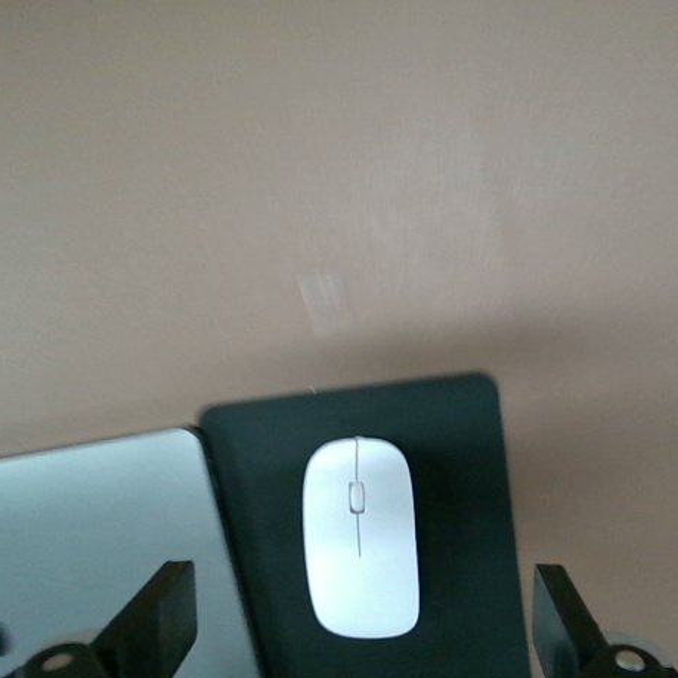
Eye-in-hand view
Measure how far the mouse is from the gripper's fingertips. Tell me briefly. Answer: About 5.4 in straight-line.
Along the approach direction, how far is the laptop at (45, 539) past the fingertips? Tell me briefly. Answer: About 5.6 in.
How far do I shift left or right to line up with the laptop at (45, 539)? Tell me briefly. Answer: Probably 7.3 in to the left.
